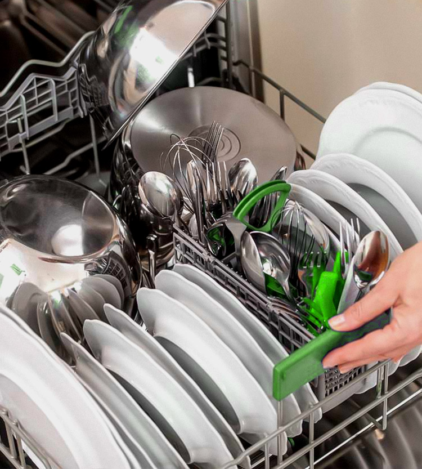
[INFO] larger_object the cutlery basket vs the spoon bowl near [266, 260]: The cutlery basket.
